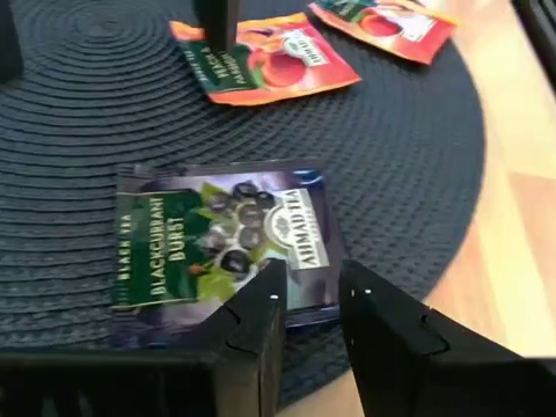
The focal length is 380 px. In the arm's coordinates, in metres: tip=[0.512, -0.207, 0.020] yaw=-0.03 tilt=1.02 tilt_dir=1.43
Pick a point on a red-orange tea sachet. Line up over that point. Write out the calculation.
Red-orange tea sachet: pixel (284, 64)
Spot straight below the gripper: (296, 291)
Gap right in the picture ≈ -0.002 m
Gap up in the picture ≈ 0.118 m
Picture right, in the arm's axes = (cos(yaw), sin(yaw)) = (cos(-0.03), sin(-0.03)) = (1.000, -0.030)
Picture up, in the arm's axes = (-sin(yaw), cos(yaw)) = (0.030, 1.000)
Move = gap right * picture right + gap up * picture up = -0.002 * (1.000, -0.030) + 0.118 * (0.030, 1.000) = (0.002, 0.118) m
Goal = tip + move = (0.512, -0.207) + (0.002, 0.118) = (0.514, -0.089) m
Length of the move = sqrt(0.002^2 + 0.118^2) = 0.118 m
Lined up already (within 0.02 m)? 0.118 >= 0.02, so no
